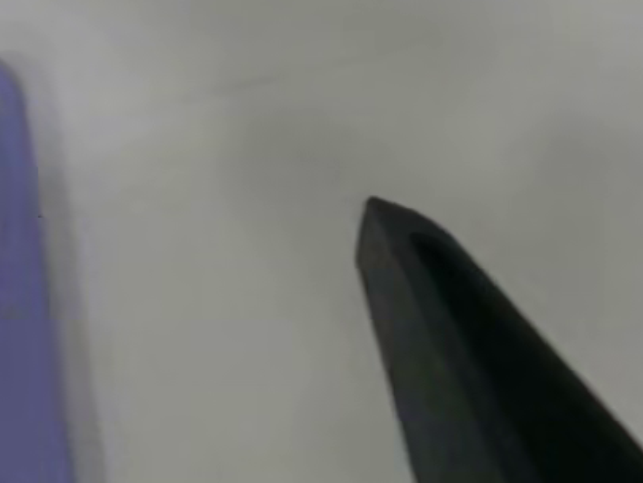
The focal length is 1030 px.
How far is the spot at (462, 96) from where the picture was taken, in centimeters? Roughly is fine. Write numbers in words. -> nineteen centimetres
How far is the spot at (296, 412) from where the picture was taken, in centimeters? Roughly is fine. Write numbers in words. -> eighteen centimetres
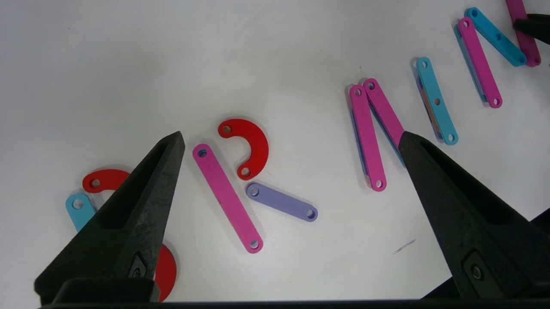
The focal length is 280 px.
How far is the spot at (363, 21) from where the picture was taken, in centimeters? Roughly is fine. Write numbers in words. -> thirty-four centimetres
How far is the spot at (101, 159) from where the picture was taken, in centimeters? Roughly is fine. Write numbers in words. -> twenty-seven centimetres
